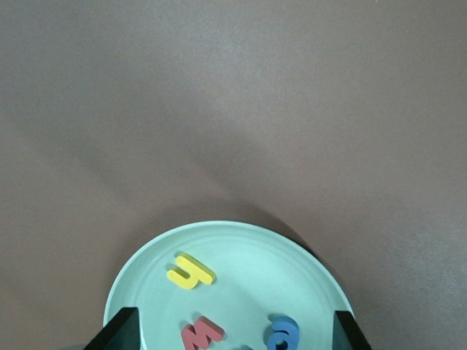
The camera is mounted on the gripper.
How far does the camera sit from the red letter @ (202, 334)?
The depth is 26.9 cm.
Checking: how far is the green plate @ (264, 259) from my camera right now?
I'd estimate 25.9 cm.
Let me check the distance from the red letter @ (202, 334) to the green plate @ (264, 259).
Just about 8.1 cm.
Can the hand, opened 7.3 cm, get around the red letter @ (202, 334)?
Yes.
